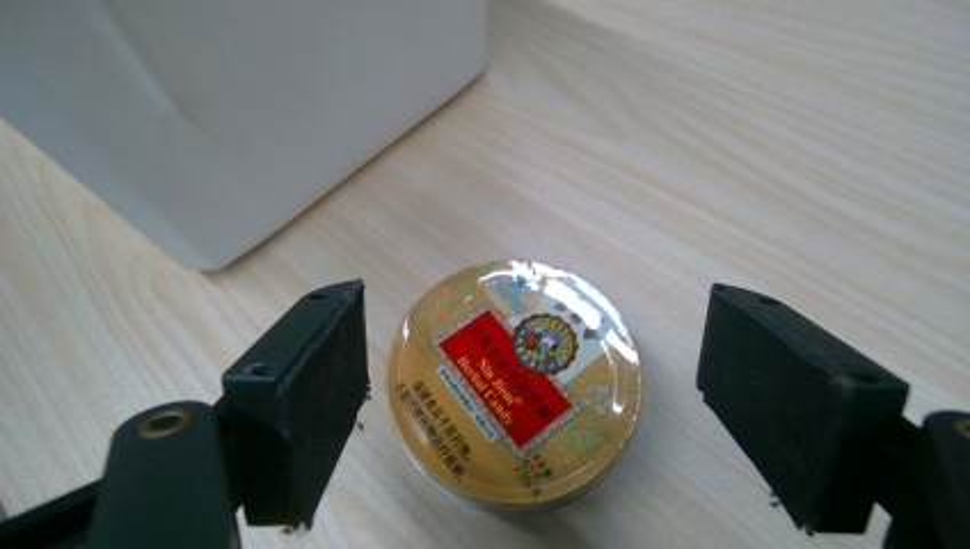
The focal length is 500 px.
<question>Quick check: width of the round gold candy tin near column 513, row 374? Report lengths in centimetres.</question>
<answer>6.6</answer>
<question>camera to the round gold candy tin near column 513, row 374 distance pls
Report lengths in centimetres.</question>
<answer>13.4</answer>
